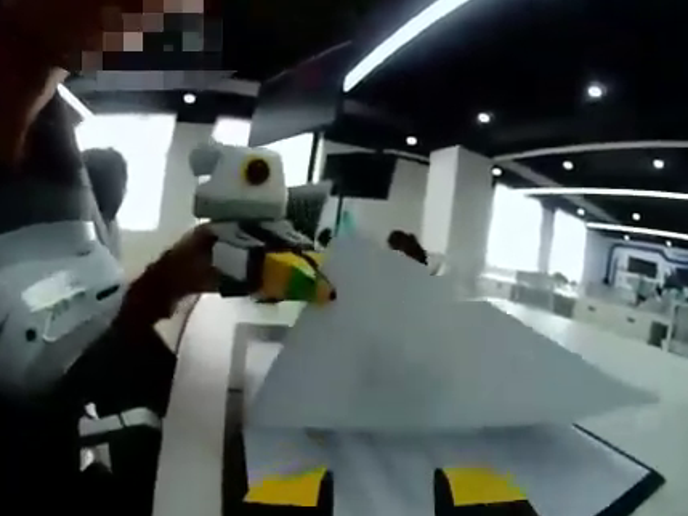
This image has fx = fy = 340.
Query: For this image, determine the depth of the surface at (x=193, y=446). Answer in cm. Answer in a sentence.
Result: The distance from the camera to the surface at (x=193, y=446) is 19.4 cm.
Query: how about the surface at (x=271, y=452), is it farther than 10 cm from the camera
Result: yes
Query: Depth-wise, which is further back, the surface at (x=632, y=112) or the surface at (x=480, y=215)? Answer in a sentence.
Result: Of the surface at (x=632, y=112) and the surface at (x=480, y=215), the one with the larger depth is the surface at (x=480, y=215).
Query: the depth at the surface at (x=570, y=483) in cm? Tell me briefly.
Result: The camera depth at the surface at (x=570, y=483) is 16.3 cm.
